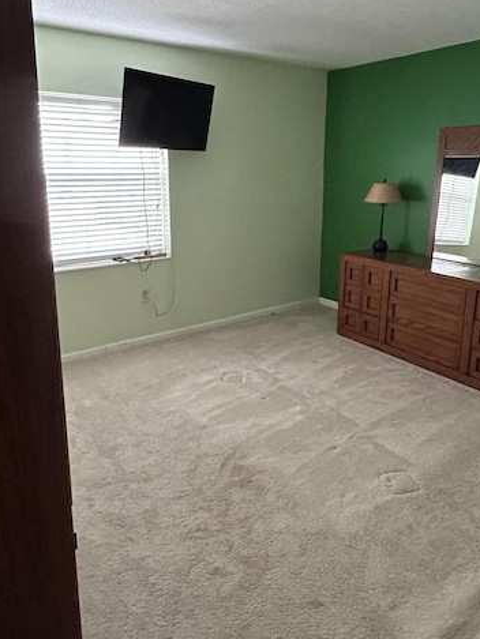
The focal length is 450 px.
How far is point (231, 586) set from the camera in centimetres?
174

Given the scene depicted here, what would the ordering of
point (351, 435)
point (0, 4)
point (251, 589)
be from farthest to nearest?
1. point (351, 435)
2. point (251, 589)
3. point (0, 4)

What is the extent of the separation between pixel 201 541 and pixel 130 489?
18.7 inches

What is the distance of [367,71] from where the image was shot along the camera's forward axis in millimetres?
3866

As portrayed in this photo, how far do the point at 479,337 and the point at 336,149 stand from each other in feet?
7.80

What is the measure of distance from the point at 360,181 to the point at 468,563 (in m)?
3.32

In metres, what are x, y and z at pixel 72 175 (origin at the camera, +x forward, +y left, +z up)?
(3.26, 1.26, 1.12)

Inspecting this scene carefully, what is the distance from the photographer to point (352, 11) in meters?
2.50

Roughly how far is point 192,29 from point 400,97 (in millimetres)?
1911

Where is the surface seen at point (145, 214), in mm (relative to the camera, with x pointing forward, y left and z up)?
(3689, 797, 917)

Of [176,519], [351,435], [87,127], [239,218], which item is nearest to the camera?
[176,519]

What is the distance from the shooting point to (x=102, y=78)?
3158 millimetres

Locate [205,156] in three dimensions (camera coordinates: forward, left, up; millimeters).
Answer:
(3763, 303, 1466)

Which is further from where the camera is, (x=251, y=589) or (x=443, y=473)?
(x=443, y=473)

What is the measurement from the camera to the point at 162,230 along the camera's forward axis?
3794 millimetres

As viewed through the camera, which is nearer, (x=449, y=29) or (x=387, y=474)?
(x=387, y=474)

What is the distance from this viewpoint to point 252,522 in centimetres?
202

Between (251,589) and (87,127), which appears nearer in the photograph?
(251,589)

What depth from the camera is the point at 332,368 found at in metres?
3.45

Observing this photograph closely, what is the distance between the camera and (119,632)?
5.27 ft

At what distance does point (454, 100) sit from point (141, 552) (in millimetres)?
3678

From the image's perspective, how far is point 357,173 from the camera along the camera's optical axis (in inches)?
166

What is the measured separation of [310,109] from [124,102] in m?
2.01
